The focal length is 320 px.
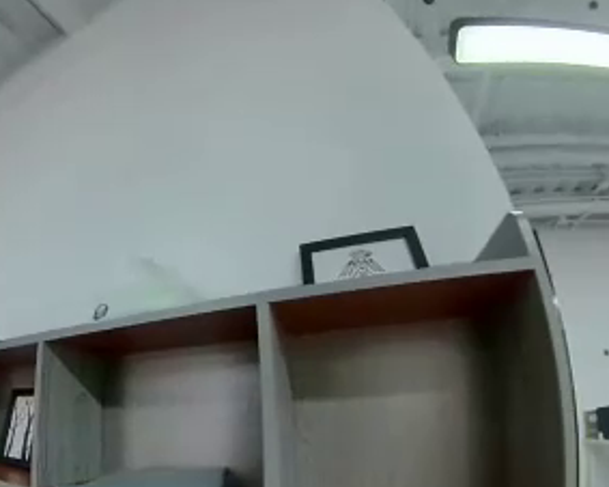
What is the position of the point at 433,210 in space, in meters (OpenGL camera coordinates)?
(0.176, 0.049, -0.478)

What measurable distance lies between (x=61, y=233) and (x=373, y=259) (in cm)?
61.7

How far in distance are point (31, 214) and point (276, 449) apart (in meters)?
0.82

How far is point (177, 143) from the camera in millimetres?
628

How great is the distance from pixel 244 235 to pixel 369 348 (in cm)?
24.0

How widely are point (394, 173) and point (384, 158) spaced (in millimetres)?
32

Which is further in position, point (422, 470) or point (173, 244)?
point (173, 244)

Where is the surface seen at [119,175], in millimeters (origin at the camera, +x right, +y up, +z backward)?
(-368, 163, -625)

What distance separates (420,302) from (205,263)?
0.30 meters

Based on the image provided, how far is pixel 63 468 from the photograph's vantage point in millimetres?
272

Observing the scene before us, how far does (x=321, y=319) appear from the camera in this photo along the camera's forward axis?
0.37 metres

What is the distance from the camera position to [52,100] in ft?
2.97

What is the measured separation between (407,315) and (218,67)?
2.147 ft

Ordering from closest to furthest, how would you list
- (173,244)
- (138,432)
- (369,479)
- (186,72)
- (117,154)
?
1. (369,479)
2. (138,432)
3. (173,244)
4. (117,154)
5. (186,72)

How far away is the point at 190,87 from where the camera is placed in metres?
0.71

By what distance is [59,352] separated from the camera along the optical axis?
0.34m

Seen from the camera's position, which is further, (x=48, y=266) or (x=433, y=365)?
(x=48, y=266)

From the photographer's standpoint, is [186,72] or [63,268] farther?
[186,72]

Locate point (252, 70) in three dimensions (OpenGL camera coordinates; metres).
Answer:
(-0.087, 0.366, -0.694)

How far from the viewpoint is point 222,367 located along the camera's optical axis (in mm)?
407

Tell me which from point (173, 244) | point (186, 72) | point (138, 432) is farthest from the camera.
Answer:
point (186, 72)

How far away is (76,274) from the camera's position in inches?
20.57

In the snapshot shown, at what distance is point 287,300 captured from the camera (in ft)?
1.00
